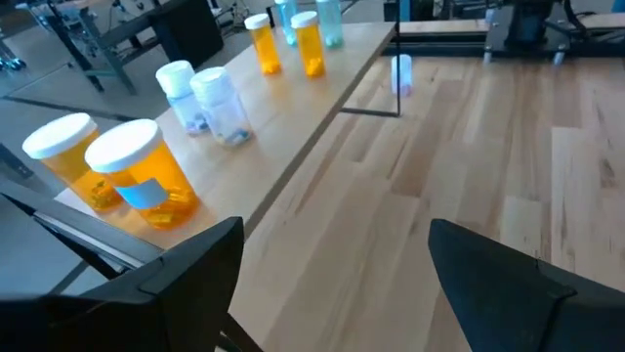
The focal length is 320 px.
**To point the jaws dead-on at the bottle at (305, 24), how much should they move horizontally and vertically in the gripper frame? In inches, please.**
0.8 inches left / 3.6 inches up

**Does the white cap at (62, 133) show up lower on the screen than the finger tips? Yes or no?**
no

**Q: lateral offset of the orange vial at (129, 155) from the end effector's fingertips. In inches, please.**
4.9 inches left

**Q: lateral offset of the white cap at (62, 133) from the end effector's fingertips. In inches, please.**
7.5 inches left

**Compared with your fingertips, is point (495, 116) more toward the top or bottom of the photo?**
top

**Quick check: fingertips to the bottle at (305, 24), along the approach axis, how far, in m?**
~0.255 metres

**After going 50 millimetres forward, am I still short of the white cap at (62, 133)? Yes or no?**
yes

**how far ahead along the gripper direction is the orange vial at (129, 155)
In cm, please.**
~8.8 centimetres

